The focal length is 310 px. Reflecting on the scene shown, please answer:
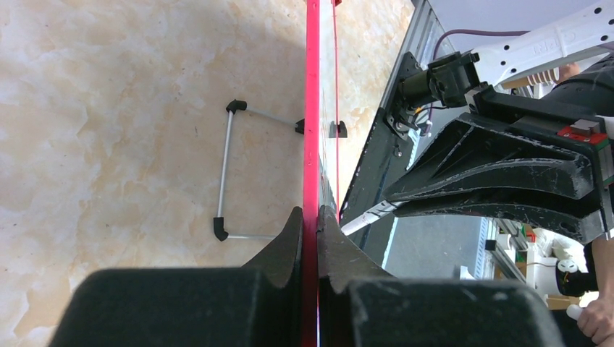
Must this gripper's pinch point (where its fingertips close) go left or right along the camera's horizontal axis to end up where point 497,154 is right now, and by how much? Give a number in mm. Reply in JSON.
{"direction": "right", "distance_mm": 119}

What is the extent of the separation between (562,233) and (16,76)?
1.274ft

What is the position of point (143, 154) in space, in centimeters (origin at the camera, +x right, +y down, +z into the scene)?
(-15.6, -1.8, 28.7)

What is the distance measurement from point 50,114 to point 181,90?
4.40 inches

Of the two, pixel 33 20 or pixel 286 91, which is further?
pixel 286 91

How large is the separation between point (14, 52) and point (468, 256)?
2.704 feet

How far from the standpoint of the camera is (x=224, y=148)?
34.5cm

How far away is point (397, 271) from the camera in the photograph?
0.532 m

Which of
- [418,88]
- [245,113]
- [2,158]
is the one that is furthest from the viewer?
[418,88]

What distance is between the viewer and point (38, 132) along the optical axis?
0.239 meters

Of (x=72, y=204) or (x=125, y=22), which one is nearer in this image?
(x=72, y=204)

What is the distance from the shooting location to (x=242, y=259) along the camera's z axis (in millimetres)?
343

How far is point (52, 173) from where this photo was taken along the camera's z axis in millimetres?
241

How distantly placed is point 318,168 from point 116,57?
0.254 meters

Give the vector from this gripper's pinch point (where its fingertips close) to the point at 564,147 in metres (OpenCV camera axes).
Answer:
(0.130, -0.033, 0.010)

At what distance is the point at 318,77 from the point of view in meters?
0.143

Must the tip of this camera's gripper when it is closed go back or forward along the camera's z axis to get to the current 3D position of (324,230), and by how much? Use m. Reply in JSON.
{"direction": "back", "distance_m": 0.040}

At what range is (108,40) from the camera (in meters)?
0.279

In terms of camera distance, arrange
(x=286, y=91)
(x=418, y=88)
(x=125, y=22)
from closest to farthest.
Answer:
1. (x=125, y=22)
2. (x=286, y=91)
3. (x=418, y=88)

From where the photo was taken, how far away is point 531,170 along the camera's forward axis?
0.167 m

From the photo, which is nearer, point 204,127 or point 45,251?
point 45,251

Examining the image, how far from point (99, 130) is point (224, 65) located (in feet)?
0.492

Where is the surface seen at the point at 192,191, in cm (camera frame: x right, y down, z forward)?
(-12.1, 1.9, 31.5)

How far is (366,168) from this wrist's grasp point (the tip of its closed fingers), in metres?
0.379

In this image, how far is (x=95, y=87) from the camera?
26.8 cm

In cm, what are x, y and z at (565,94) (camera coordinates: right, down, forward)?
(15.6, -4.9, 19.1)

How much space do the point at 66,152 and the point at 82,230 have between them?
64mm
